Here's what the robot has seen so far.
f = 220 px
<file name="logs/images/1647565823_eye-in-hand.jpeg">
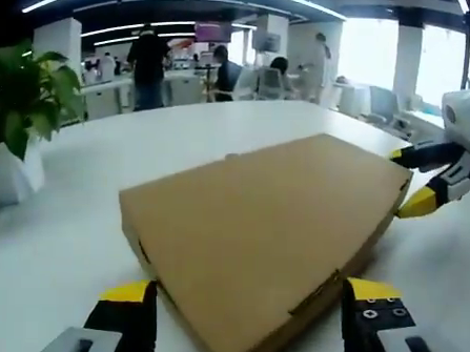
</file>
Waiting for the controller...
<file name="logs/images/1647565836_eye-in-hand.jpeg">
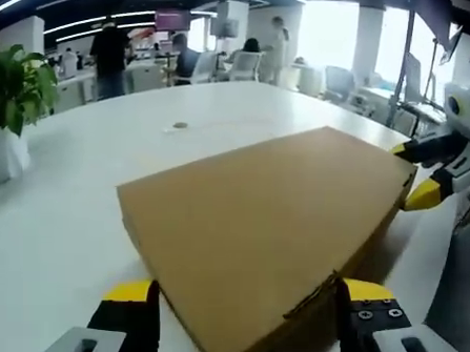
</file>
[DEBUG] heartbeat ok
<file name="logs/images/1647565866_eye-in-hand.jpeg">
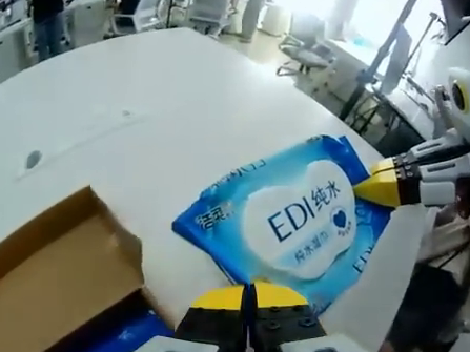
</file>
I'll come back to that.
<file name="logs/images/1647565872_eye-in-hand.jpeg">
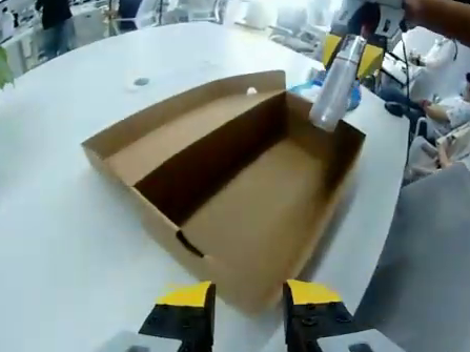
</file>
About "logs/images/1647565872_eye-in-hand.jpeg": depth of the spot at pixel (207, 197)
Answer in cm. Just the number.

28.9

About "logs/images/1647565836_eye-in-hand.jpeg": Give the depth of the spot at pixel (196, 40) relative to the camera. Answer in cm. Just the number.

550.8

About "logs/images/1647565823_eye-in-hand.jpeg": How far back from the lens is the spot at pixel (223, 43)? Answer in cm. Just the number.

290.1

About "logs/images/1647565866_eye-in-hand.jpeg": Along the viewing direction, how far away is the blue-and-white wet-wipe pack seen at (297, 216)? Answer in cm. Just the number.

14.2

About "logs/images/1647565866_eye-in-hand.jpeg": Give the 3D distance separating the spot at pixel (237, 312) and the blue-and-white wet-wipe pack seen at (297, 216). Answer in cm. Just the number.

8.1

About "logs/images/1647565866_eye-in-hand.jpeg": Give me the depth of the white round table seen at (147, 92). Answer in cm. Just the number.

45.4

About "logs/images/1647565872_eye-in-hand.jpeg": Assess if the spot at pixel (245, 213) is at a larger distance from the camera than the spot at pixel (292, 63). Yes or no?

No

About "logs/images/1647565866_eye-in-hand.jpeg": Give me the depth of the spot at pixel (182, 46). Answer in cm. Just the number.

68.1

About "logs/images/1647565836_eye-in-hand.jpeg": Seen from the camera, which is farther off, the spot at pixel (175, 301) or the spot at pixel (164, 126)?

spot at pixel (164, 126)

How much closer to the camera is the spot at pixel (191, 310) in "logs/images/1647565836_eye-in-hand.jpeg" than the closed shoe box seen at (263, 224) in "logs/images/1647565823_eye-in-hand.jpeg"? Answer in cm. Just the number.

5.2

